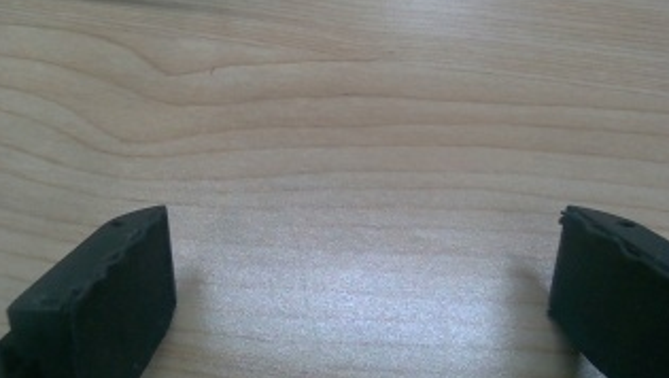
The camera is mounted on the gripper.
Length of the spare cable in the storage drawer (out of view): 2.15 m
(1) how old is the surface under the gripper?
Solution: Can't tell its age from a photo
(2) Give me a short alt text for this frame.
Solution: Gripper fingers over bare wood-grain surface
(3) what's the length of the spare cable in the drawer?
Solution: The spare cable is 2.15 m long.
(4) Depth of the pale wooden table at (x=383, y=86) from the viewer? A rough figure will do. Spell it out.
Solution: One hundred thirty-four millimetres
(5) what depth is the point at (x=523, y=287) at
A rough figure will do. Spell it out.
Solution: One hundred five millimetres
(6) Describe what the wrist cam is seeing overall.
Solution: The camera looks down at a light surface with a wavy wood grain, and nothing is clearly resting on it. Two dark gripper fingers show at the lower left and lower right, with a gap between them. There's a soft patch of glare on the surface between the fingers.
